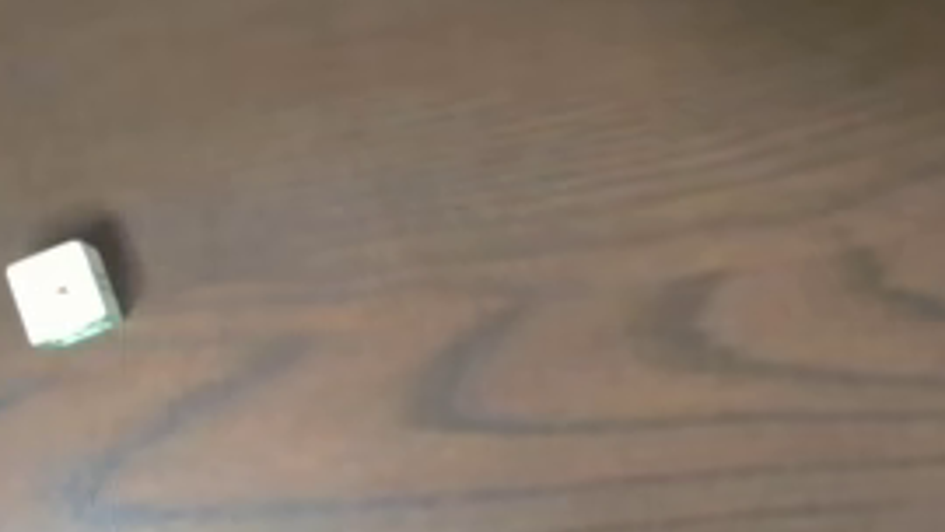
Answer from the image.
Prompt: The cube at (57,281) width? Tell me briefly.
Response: Best guess: 1.4 in.

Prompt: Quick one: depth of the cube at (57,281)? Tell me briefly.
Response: 16.4 in or so.

